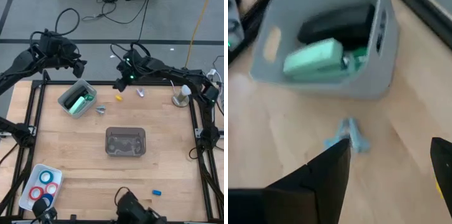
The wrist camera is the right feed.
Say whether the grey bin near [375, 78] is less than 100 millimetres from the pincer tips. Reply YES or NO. NO
